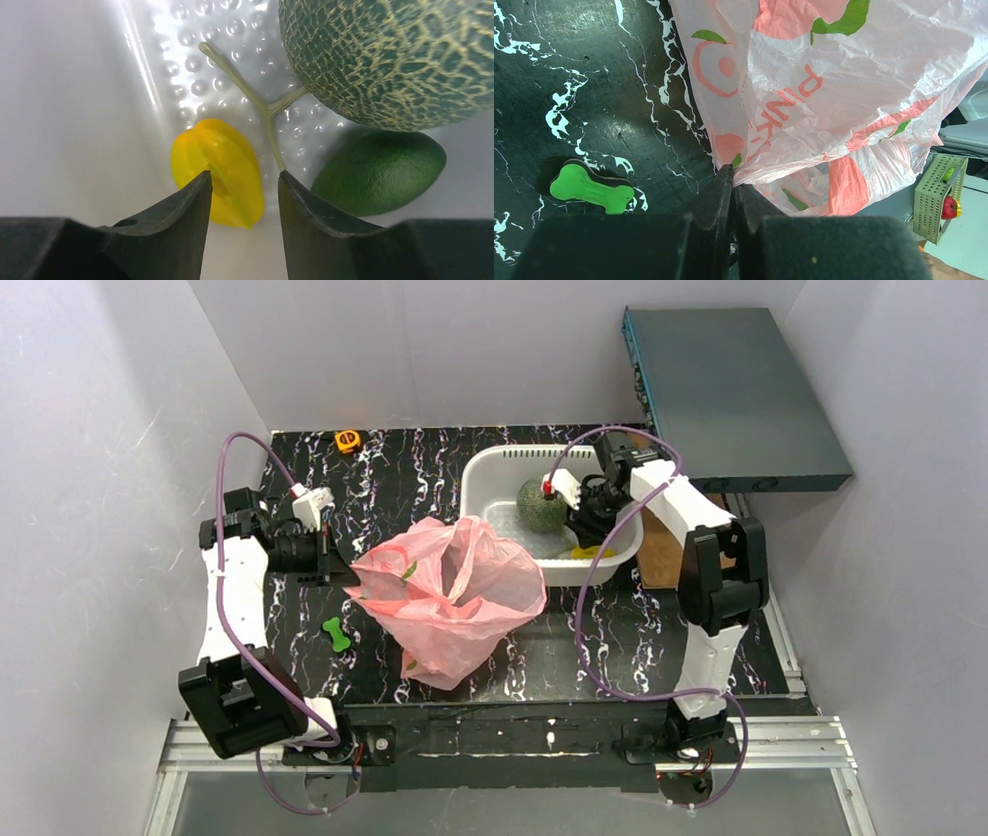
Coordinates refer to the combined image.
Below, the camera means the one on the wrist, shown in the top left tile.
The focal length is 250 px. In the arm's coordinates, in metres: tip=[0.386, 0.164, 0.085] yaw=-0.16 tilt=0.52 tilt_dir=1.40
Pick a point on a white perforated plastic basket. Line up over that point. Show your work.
White perforated plastic basket: pixel (70, 87)
Where the gripper would land: (243, 161)
Offset right in the picture ~ -0.098 m
Offset up in the picture ~ 0.050 m
Picture right, in the arm's axes = (cos(yaw), sin(yaw)) = (cos(-0.16), sin(-0.16)) = (0.987, -0.159)
Picture up, in the arm's axes = (-sin(yaw), cos(yaw)) = (0.159, 0.987)
Move = offset right * picture right + offset up * picture up = -0.098 * (0.987, -0.159) + 0.050 * (0.159, 0.987) = (-0.089, 0.065) m
Goal = tip + move = (0.386, 0.164) + (-0.089, 0.065) = (0.297, 0.229) m
Distance to move = sqrt((-0.089)**2 + 0.065**2) = 0.110 m
Already lined up (within 0.02 m)? 0.110 >= 0.02, so no
